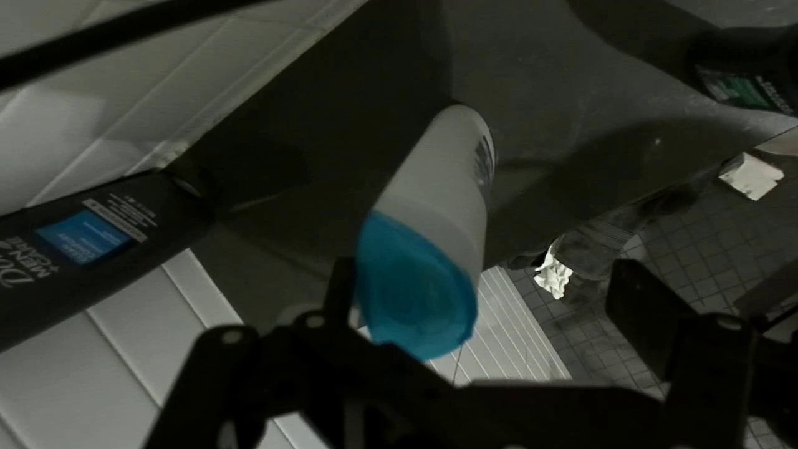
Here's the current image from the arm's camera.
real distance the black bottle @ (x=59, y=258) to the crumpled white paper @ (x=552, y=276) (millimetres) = 1268
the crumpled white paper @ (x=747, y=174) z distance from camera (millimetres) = 1132
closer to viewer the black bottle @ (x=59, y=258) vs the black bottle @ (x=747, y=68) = black bottle @ (x=747, y=68)
